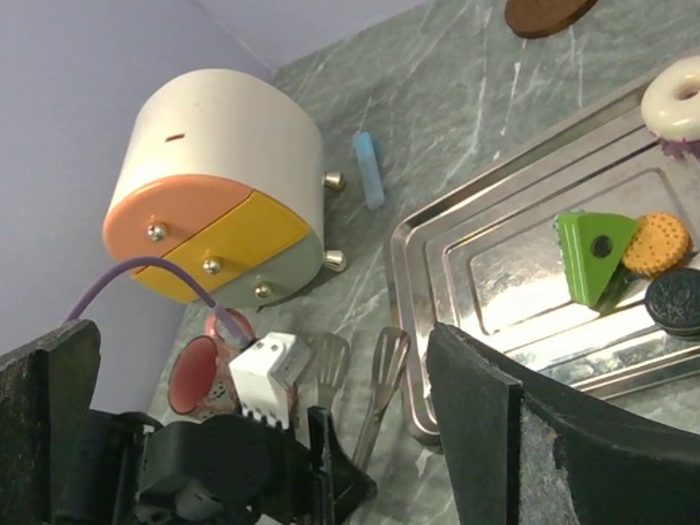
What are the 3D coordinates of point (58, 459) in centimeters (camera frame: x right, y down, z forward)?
(-6.2, 4.2, 11.8)

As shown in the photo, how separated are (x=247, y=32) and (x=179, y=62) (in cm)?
13.7

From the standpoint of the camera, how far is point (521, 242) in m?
0.551

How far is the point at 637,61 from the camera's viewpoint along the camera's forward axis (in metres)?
0.554

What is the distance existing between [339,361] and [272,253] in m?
0.138

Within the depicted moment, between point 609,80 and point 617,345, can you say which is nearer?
point 617,345

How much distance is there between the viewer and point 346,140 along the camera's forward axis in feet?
2.655

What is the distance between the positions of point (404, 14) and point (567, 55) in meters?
0.311

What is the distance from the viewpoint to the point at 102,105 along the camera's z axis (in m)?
0.847

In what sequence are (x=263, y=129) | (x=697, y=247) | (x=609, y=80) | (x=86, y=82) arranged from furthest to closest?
(x=86, y=82) → (x=263, y=129) → (x=609, y=80) → (x=697, y=247)

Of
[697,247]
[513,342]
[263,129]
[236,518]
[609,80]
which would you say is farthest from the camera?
[263,129]

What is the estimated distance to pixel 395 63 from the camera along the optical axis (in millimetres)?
807

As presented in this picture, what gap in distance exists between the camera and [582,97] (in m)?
0.577

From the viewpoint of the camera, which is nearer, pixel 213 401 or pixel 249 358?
pixel 249 358

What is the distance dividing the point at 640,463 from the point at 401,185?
63.8 cm

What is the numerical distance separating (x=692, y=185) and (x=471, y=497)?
439 millimetres

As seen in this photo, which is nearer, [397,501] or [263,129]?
[397,501]

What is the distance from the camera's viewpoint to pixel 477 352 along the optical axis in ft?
0.395

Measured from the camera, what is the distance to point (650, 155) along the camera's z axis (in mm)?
505

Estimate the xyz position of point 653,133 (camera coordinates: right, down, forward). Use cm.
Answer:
(24.8, -10.6, 51.1)

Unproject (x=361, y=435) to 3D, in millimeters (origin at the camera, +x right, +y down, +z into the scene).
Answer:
(9, 166, 563)

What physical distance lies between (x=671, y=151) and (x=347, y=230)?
34.9 centimetres

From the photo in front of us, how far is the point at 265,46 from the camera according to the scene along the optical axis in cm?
101.9
